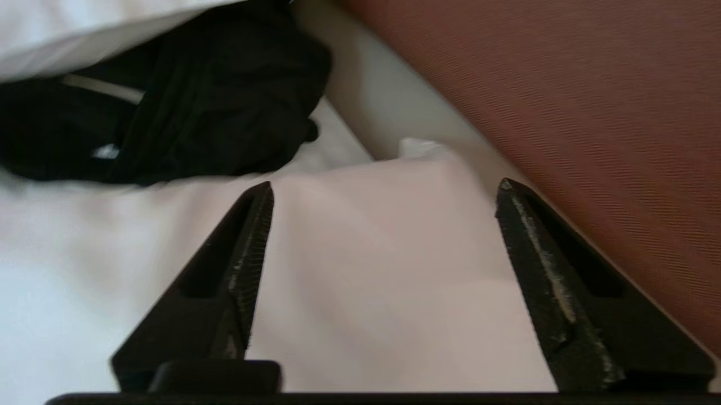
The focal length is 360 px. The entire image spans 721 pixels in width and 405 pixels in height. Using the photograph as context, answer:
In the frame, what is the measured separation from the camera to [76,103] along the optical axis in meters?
0.361

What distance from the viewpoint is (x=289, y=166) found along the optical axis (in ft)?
1.490

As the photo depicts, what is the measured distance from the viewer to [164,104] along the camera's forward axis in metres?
0.384

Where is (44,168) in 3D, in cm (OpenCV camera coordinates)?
(-31.4, -3.6, 35.5)

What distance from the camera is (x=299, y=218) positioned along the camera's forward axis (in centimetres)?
22.2

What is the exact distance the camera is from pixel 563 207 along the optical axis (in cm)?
37.0

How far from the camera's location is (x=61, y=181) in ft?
1.182

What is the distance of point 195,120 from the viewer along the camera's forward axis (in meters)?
0.390

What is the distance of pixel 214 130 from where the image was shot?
0.401 meters

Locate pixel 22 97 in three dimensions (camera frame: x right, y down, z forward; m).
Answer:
(-0.327, -0.103, 0.347)

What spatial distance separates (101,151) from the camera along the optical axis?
376mm
